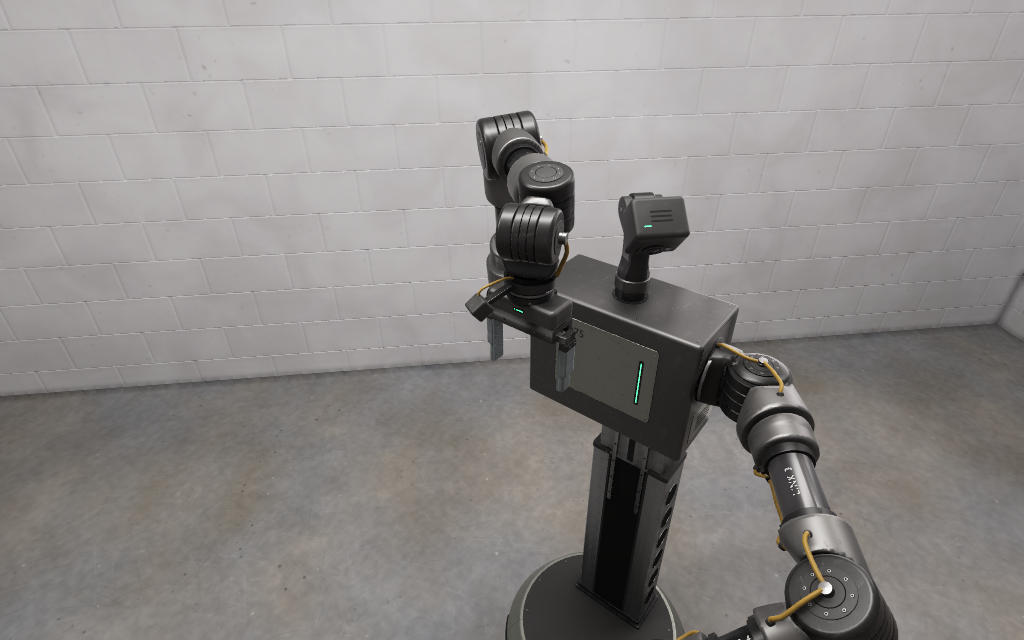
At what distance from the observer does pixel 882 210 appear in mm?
3052

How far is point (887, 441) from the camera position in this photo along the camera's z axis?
2.739 metres

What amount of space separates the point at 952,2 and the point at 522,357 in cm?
261.2

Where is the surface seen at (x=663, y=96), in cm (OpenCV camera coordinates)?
(69.1, -102.0, 259.7)

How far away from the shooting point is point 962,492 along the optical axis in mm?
2480

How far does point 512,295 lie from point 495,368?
2.515 m

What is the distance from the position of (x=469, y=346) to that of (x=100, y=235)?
6.072 ft

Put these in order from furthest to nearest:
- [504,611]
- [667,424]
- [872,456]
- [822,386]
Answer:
[822,386], [872,456], [504,611], [667,424]

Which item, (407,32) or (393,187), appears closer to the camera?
(407,32)

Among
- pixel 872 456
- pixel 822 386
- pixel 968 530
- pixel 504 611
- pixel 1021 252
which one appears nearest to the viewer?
pixel 504 611

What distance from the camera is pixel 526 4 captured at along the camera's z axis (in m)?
2.335

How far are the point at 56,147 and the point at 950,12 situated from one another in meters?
3.950

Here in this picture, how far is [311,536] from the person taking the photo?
2310 millimetres

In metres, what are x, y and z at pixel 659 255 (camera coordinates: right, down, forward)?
(0.789, -0.345, 3.046)

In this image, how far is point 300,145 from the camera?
253.2cm

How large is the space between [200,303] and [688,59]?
2621mm

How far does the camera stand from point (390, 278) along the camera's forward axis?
293.7 centimetres

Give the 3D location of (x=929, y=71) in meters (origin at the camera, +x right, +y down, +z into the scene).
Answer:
(1.961, -1.167, 2.674)

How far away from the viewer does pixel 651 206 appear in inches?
35.37

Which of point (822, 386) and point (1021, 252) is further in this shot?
point (1021, 252)

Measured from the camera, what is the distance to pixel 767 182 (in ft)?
9.471

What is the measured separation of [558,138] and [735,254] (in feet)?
3.935

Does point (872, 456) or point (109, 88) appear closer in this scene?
point (109, 88)
